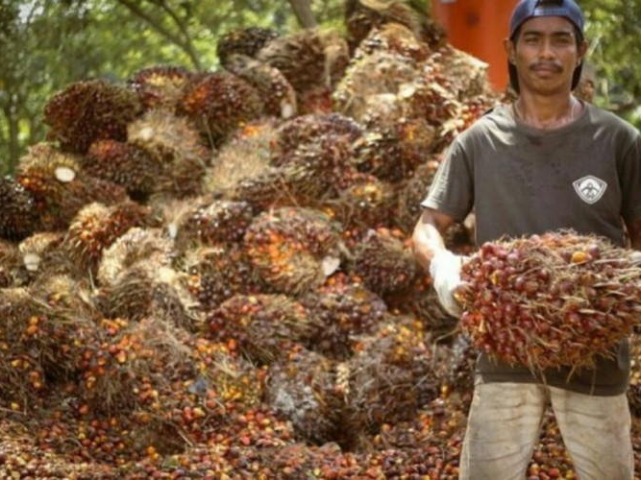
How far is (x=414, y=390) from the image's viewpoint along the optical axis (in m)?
4.40

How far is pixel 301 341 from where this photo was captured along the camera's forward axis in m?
4.73

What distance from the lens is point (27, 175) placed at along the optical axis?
19.1 feet

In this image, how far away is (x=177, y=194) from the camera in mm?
5942

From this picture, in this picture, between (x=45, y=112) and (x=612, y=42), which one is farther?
(x=612, y=42)

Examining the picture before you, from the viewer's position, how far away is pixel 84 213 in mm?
5468

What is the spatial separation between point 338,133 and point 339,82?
46.7 inches

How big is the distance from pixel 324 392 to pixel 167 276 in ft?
3.58

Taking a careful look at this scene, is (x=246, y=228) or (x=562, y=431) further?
(x=246, y=228)

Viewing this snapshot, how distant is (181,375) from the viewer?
14.2ft

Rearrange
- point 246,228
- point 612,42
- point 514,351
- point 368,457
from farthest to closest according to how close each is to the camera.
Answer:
1. point 612,42
2. point 246,228
3. point 368,457
4. point 514,351

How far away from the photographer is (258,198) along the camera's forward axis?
545 cm

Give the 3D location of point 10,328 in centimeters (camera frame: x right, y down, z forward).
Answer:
(-136, 39, 428)

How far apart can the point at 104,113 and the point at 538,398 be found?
430 cm

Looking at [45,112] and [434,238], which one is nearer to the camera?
[434,238]

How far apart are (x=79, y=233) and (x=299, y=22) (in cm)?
343

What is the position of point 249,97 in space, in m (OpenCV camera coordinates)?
(-0.47, -0.94, 6.41)

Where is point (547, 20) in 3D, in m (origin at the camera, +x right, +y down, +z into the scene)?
(0.66, -0.64, 2.82)

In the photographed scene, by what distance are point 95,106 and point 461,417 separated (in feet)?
11.1

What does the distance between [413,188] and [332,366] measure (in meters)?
1.22

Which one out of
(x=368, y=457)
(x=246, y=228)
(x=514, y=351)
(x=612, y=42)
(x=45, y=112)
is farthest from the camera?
(x=612, y=42)

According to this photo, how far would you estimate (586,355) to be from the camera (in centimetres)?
250

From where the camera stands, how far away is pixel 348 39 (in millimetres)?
7128
